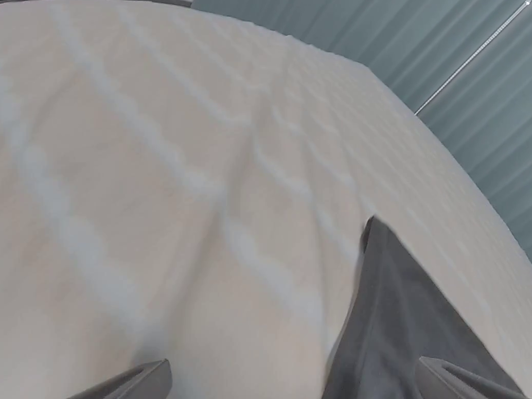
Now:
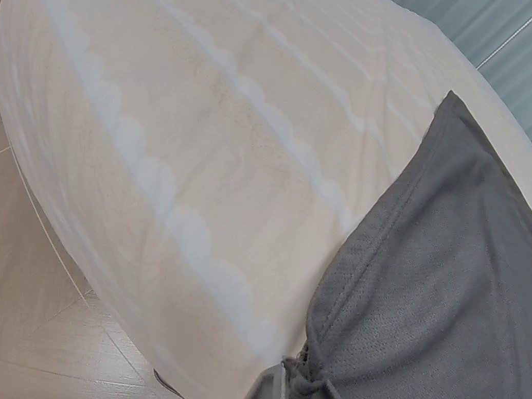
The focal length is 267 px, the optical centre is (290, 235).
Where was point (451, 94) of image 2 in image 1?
[377, 223]
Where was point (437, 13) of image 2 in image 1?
[371, 53]
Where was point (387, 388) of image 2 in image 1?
out of view
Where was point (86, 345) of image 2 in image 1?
out of view
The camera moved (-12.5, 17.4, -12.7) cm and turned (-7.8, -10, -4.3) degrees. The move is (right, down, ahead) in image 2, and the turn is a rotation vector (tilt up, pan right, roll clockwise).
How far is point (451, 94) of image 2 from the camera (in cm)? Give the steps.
Match in image 1: (377, 223)
Lens distortion: too large to triangulate
Depth ≈ 32.2 cm
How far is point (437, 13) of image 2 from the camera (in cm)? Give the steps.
Match in image 1: (371, 53)
Lens distortion: too large to triangulate
Depth ≈ 106.8 cm
